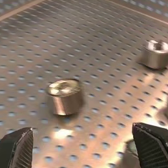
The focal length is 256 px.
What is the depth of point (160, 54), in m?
0.301
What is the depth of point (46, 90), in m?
0.274
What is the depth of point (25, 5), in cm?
39.6
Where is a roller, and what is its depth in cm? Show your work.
Position in the image: (64, 97)
Endpoints: (63, 79), (67, 115)
Size in the image = √((67 - 63)² + (115 - 79)²) = 36 px
Actual size ≈ 3.7 cm
Depth = focal length · actual size / size in the image = 256 · 3.7 / 36 = 26.3 cm
